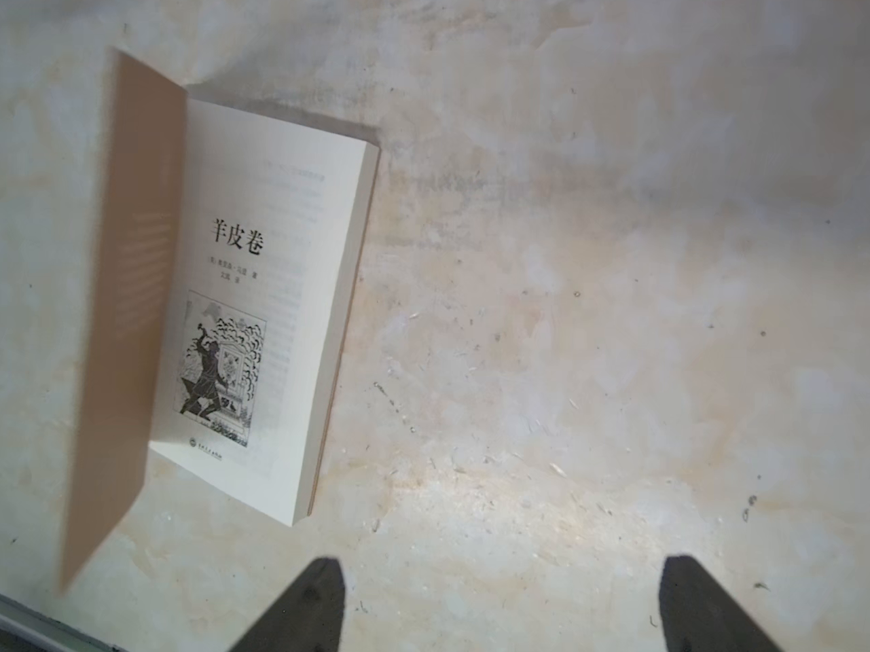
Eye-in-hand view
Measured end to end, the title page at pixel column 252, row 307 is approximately 22 cm.
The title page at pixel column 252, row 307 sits 28 cm from the camera.
